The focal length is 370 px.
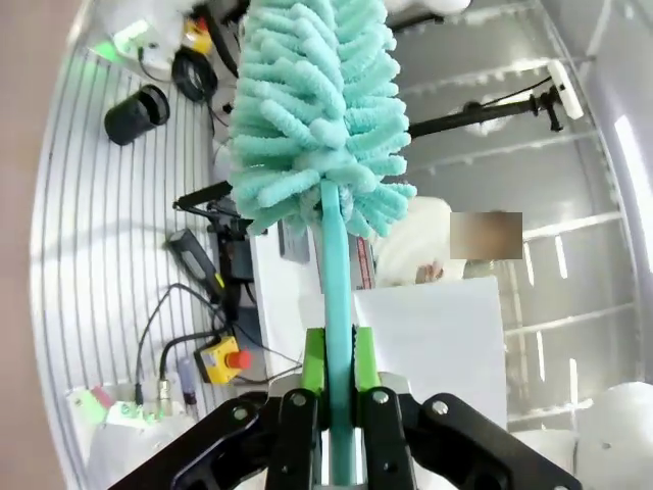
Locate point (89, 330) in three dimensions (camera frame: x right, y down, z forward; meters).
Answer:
(-0.370, 0.105, 0.466)

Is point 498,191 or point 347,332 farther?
point 498,191

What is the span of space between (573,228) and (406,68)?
67.94 inches

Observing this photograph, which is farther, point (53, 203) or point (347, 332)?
point (53, 203)

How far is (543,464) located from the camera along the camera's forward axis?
67 millimetres

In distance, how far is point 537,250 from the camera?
2.219m

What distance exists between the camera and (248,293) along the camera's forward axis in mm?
803

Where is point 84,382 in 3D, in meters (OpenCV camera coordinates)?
(-0.366, 0.178, 0.434)

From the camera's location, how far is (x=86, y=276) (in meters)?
0.482

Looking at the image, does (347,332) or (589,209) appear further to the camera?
(589,209)

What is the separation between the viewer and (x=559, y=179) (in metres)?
2.160

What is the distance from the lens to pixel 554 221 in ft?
7.136

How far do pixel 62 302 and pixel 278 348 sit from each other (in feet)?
1.452

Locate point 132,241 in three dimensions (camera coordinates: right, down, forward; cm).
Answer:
(-35.4, -3.4, 58.1)

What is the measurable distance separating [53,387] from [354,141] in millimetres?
515

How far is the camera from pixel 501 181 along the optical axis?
232.0 centimetres

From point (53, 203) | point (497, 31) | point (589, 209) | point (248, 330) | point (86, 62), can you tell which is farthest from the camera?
point (497, 31)

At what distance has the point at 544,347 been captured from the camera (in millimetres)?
2183

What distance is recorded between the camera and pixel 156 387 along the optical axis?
1.769 feet

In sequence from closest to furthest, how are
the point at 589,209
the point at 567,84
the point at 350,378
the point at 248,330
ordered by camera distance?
the point at 350,378, the point at 567,84, the point at 248,330, the point at 589,209

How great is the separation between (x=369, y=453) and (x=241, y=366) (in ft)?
2.070

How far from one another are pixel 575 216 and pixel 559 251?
0.885 feet

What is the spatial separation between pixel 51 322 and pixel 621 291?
286.2 centimetres
